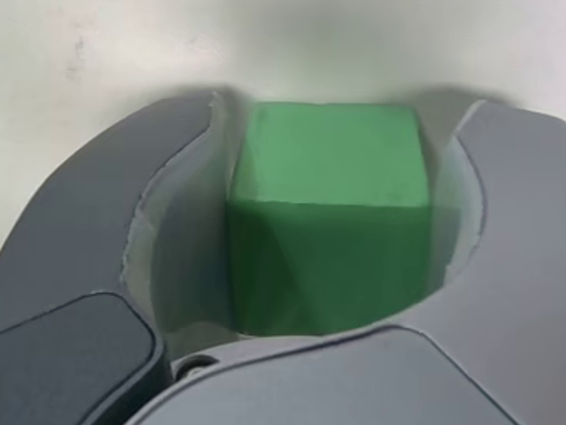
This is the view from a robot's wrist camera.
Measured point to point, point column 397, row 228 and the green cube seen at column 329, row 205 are 1.4 centimetres apart.
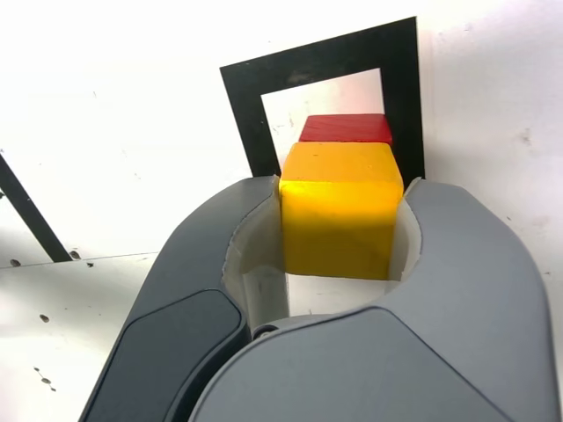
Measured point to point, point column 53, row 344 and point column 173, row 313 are 36.2 centimetres apart.
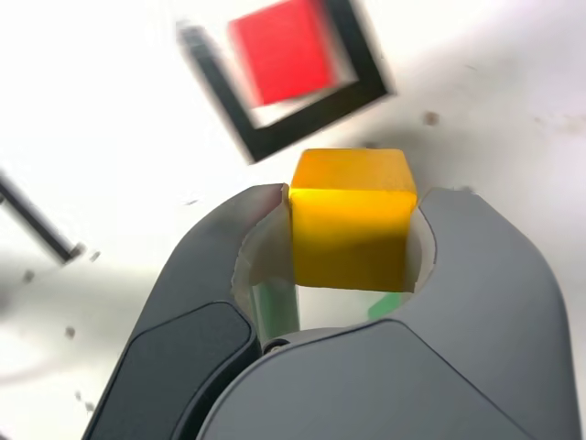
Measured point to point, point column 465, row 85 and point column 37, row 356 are 44.4 centimetres apart.
